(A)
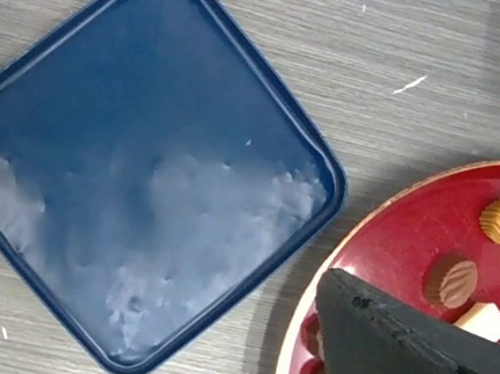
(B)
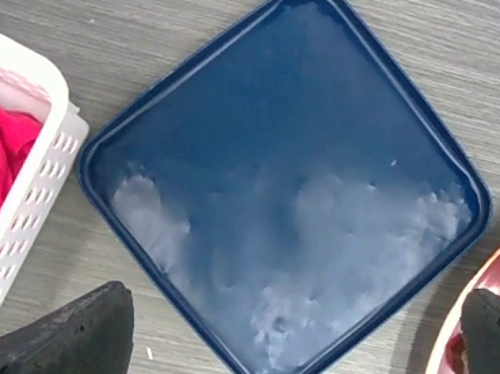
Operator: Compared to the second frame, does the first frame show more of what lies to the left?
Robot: No.
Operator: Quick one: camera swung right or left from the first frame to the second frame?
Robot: Left.
